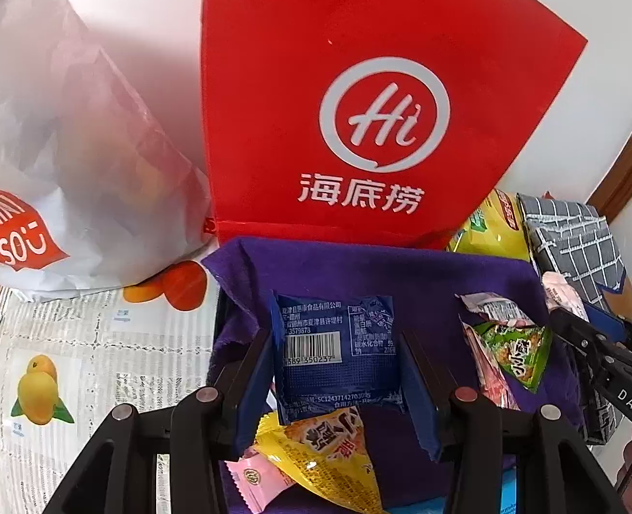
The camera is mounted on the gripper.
the point at (344, 247) depth from viewpoint:
25 centimetres.
closer to viewer the point at (452, 140) vs the point at (397, 11):
The point at (397, 11).
depth at the point at (315, 343):
11 centimetres.
greater camera distance (the point at (257, 140), the point at (461, 331)):
The point at (461, 331).
the point at (216, 79) distance from lens:
14 centimetres.
